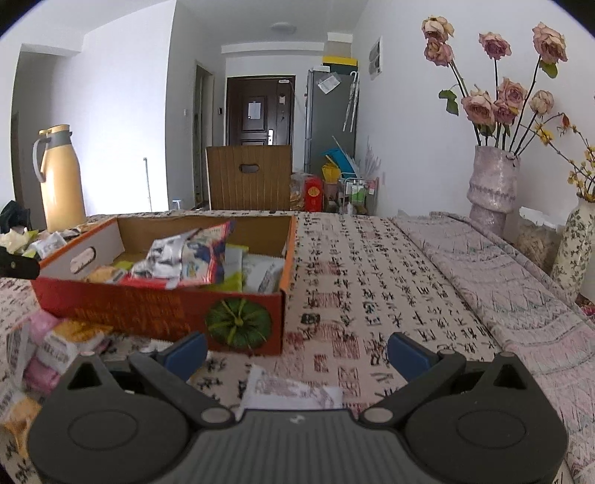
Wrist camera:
Operator: Quick one: pixel [196, 358] or pixel [282, 248], which is farther out from the camera?
Robot: pixel [282, 248]
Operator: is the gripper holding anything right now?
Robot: No, the gripper is open and isn't holding anything.
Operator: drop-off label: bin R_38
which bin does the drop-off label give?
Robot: The drop-off label gives bin R_38.
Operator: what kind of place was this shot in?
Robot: Inside a home
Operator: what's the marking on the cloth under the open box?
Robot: Dark script-like characters
Operator: Is pixel [112, 264] at less than 76 cm from the camera? True or false?
Robot: true
Operator: Less than 100 cm from the camera: is that where pixel [329, 125] is? True or false?
Robot: false
Operator: Okay, pixel [428, 120] versus the tabletop at [372, 268]: which one's closer to the camera?
Robot: the tabletop at [372, 268]
